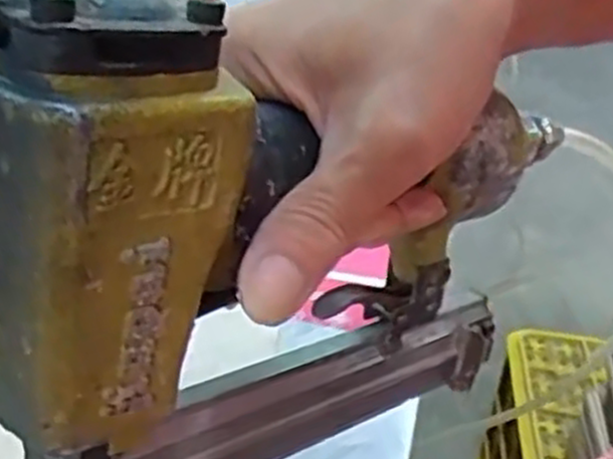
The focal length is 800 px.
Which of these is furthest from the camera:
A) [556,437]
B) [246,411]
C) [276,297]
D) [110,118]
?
[556,437]

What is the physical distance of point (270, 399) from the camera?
264 mm

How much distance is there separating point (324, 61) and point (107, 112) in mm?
81

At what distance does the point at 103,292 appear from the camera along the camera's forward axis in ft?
0.54

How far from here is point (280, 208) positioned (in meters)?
0.21

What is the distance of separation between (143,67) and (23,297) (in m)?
0.05

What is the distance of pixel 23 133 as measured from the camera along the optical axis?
0.476ft

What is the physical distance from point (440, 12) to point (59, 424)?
0.461ft

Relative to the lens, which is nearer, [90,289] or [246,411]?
[90,289]

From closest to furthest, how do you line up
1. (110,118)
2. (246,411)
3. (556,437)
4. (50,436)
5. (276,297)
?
(110,118) → (50,436) → (276,297) → (246,411) → (556,437)

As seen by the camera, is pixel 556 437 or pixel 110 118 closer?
pixel 110 118

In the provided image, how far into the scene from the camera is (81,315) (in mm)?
164

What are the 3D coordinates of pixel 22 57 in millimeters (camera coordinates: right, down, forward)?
(-53, -32, 148)

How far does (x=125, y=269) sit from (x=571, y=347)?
3.792ft

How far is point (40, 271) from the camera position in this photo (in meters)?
0.16

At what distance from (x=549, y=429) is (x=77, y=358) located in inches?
38.99

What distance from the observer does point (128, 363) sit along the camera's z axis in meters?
0.18

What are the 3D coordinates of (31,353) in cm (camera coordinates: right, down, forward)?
(-5.9, 2.6, 16.5)

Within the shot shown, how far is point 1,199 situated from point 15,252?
0.037ft

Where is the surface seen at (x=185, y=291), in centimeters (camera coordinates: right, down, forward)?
(-2.8, 1.5, 18.4)

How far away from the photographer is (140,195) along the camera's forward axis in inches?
6.42

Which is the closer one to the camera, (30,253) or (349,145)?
(30,253)

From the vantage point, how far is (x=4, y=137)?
0.15 metres
